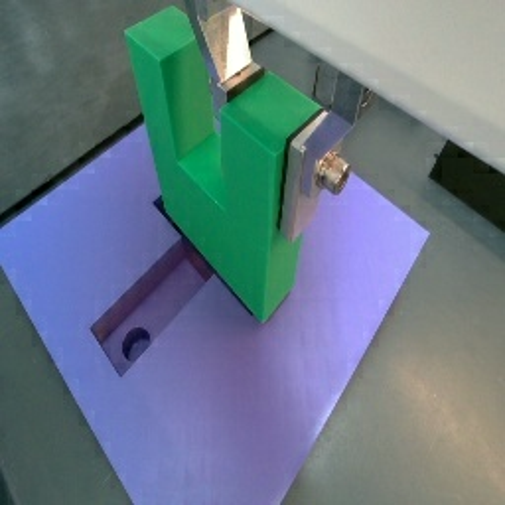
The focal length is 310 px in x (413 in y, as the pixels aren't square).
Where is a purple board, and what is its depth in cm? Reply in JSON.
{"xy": [223, 405], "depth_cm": 17.3}
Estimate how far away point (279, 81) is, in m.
0.136
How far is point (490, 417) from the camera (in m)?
0.227
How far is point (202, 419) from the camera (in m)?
0.170
